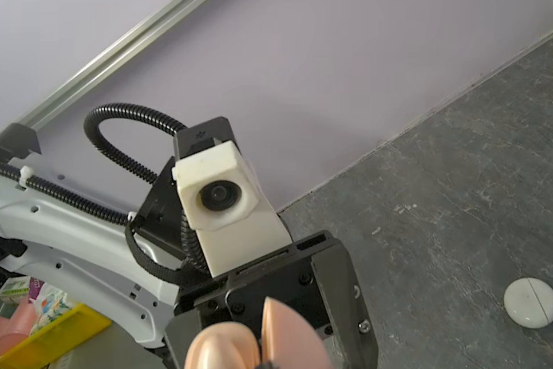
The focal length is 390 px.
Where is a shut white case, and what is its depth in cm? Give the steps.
Pixel: (530, 302)
Edges: (513, 320), (549, 284)
Apparent span = √((549 - 513)² + (320 - 284)²) = 51 px
Physical span ≈ 5.1 cm
Distance from the camera = focal length · physical span / apparent span = 390 · 5.1 / 51 = 39.0 cm
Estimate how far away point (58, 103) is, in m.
0.630
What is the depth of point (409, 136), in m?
0.705
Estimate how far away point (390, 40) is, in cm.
68.4
